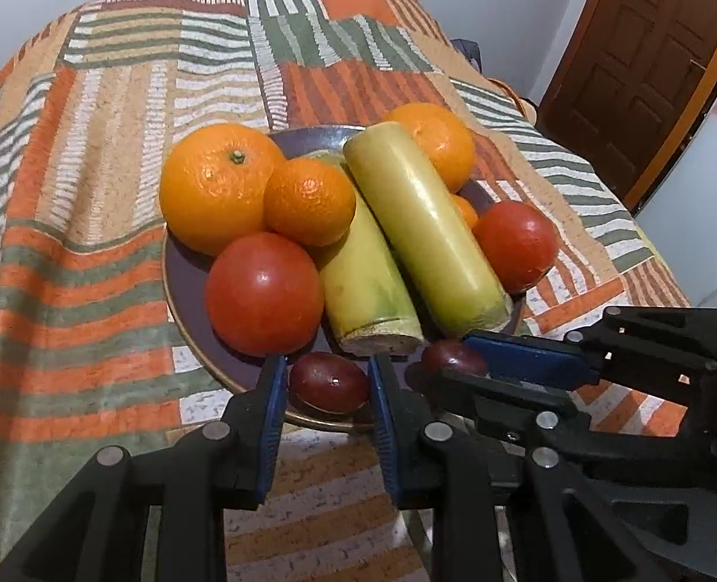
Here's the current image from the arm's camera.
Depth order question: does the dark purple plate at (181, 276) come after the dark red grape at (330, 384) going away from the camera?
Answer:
Yes.
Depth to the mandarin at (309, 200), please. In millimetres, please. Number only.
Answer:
129
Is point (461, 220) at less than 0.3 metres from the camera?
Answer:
Yes.
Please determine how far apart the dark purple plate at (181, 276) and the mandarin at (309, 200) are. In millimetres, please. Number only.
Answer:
74
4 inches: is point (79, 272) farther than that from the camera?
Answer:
Yes.
